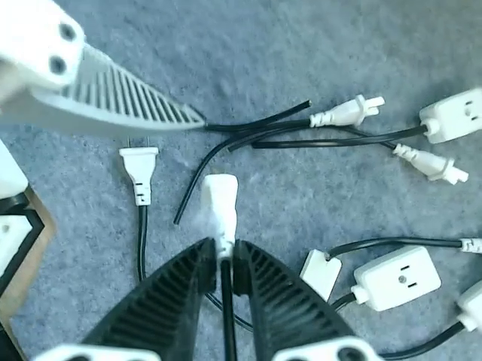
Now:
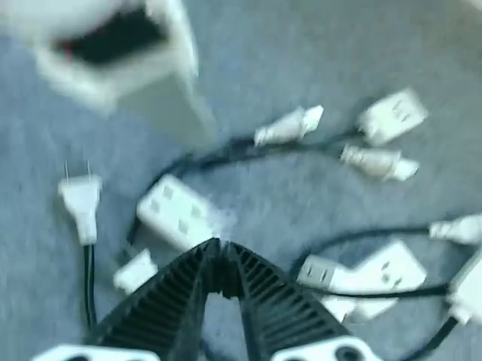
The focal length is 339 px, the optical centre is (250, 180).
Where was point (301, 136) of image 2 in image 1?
[359, 121]
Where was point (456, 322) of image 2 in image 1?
[463, 327]
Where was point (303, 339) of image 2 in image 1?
on the gripper
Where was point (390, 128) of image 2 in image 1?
[453, 131]
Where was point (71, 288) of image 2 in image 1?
[127, 243]
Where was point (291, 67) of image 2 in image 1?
[363, 41]
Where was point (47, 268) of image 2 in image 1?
[106, 223]
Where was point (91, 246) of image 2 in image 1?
[145, 208]
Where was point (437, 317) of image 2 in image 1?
[446, 319]
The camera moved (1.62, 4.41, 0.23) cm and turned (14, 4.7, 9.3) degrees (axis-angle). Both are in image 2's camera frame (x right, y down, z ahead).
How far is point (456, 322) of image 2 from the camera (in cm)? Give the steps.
In image 1: (463, 327)
Lens distortion: small
With the camera's turn undone = (463, 327) rotated by (-14, -4.7, -9.3) degrees = (480, 387)
Shift in y = 387 - 322 = 65 px
Pixels from centre = 387 - 180 = 207 px
Depth = (focal length × move down - pixels from centre × move ahead) / shift = (339 × 4.41 - 207 × 0.23) / 65 = (1494.99 - 47.61) / 65 = 1447.38 / 65 = 22.3 cm
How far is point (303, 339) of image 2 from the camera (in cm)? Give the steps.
In image 1: it moves with the camera, so can't triangulate
Depth ≈ 8.0 cm
